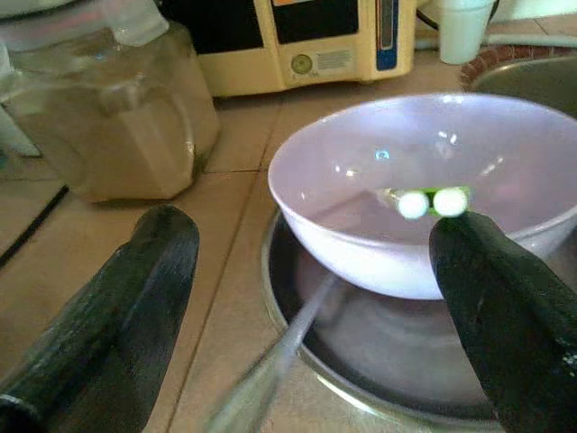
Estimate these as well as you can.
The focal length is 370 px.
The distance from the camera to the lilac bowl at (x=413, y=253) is 13 cm.
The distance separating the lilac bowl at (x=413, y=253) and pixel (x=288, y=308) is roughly 8 cm.
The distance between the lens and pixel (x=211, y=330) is 21 cm.
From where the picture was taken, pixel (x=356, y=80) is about 35 cm away.
